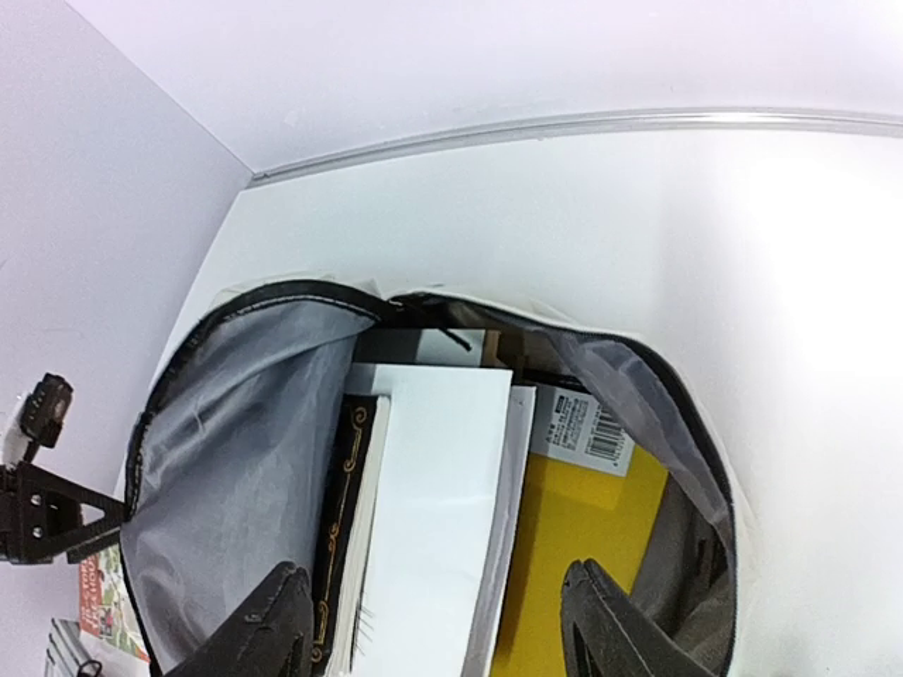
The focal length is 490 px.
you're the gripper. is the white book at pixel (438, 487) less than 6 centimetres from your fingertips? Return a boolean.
False
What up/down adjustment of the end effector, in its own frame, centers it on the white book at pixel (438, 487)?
6.6 centimetres down
